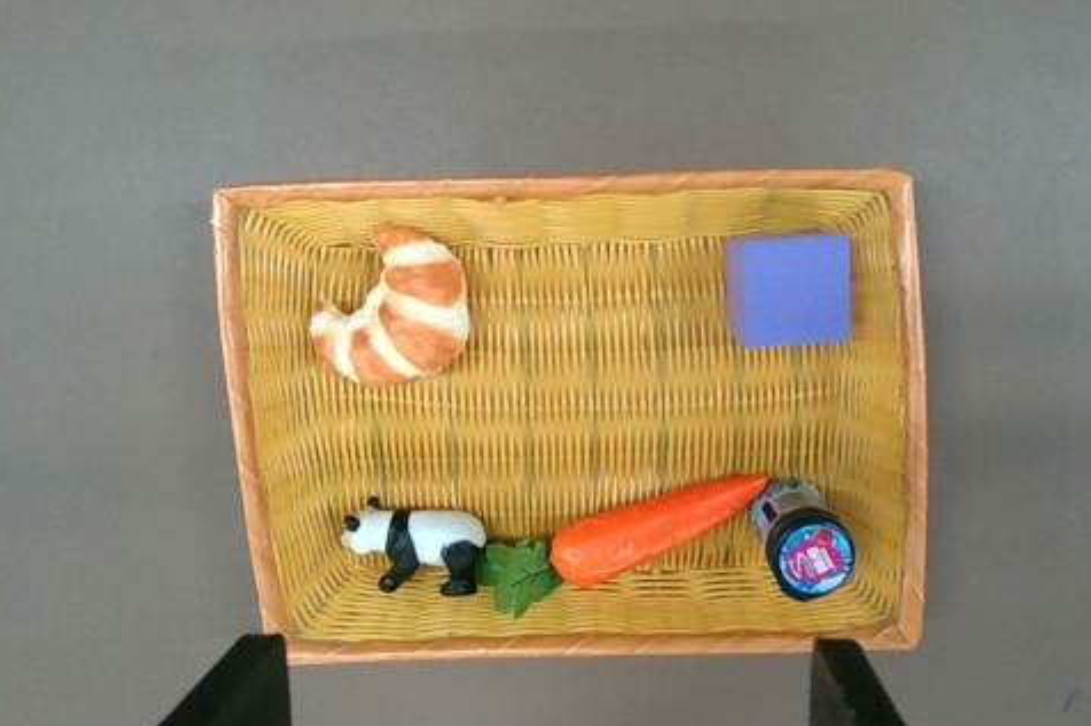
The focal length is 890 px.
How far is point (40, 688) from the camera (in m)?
0.599
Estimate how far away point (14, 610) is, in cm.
59.2
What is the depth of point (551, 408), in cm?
56.9
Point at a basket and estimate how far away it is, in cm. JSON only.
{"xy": [601, 390], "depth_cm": 56.8}
